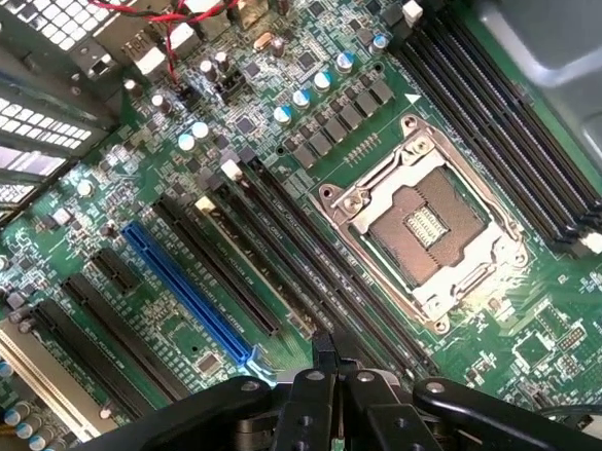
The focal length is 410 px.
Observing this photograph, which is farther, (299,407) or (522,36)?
(522,36)

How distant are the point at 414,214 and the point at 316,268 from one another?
5.9cm

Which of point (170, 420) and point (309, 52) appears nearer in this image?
point (170, 420)

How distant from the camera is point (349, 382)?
11.0cm

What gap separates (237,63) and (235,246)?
0.307 feet

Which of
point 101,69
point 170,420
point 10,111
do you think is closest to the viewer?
point 170,420

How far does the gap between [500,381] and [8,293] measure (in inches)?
10.47

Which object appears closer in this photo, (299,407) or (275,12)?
(299,407)

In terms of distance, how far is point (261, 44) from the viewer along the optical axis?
0.671 ft

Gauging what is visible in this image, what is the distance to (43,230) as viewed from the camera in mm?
207

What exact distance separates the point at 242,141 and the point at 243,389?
138 millimetres

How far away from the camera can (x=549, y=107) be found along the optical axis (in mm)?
212

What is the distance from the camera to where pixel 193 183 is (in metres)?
0.21

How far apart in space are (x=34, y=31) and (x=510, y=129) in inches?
8.52

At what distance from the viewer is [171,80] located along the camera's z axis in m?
0.21

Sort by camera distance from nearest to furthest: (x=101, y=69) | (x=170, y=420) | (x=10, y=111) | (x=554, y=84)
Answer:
(x=170, y=420)
(x=10, y=111)
(x=101, y=69)
(x=554, y=84)

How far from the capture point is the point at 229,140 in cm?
20.9

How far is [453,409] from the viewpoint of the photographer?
0.312 ft

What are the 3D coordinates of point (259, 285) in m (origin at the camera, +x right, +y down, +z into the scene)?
(-0.022, 0.031, 0.212)

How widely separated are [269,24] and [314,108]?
49 millimetres

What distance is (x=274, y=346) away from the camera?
21.4cm

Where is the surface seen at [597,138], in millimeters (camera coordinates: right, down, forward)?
(150, -44, 204)

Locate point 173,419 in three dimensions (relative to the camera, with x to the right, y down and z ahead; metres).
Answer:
(-0.028, 0.042, 0.086)
